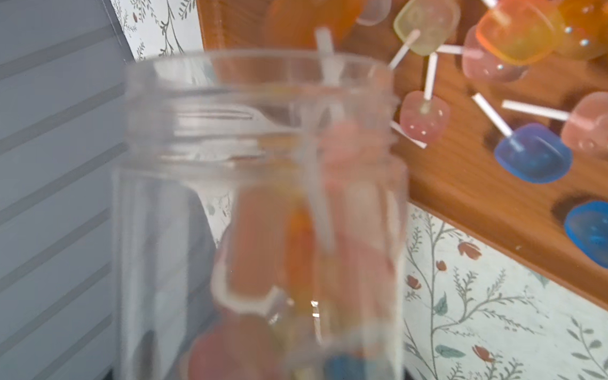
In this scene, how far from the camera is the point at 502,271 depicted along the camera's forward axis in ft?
0.681

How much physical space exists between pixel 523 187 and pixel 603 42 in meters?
0.063

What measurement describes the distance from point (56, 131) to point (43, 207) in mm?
74

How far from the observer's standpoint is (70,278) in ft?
1.244

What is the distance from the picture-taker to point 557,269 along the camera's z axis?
0.575ft

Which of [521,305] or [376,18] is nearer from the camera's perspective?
[376,18]

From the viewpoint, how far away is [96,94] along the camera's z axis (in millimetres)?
348

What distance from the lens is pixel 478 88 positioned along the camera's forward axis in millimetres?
153

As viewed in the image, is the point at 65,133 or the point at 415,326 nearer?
the point at 415,326

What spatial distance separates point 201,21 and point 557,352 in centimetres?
26.9

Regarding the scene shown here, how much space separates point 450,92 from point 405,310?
168 mm

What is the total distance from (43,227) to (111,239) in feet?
0.249

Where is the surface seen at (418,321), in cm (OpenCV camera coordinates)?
(7.7, 8.3, 27.9)

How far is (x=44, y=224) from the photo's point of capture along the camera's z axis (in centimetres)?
34.4

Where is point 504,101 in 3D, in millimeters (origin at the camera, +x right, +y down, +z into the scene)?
(77, -34, 149)

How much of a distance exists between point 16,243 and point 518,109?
41.6cm

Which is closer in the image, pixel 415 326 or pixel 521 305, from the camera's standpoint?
pixel 521 305

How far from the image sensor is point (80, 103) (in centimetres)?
33.9

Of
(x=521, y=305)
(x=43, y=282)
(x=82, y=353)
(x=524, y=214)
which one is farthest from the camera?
(x=82, y=353)

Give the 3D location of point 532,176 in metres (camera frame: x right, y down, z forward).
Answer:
(0.090, -0.006, 0.158)

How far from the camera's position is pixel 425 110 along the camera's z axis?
0.569ft

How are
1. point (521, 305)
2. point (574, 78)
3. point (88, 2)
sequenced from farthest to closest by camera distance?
point (88, 2) → point (521, 305) → point (574, 78)

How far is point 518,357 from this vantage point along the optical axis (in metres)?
0.236
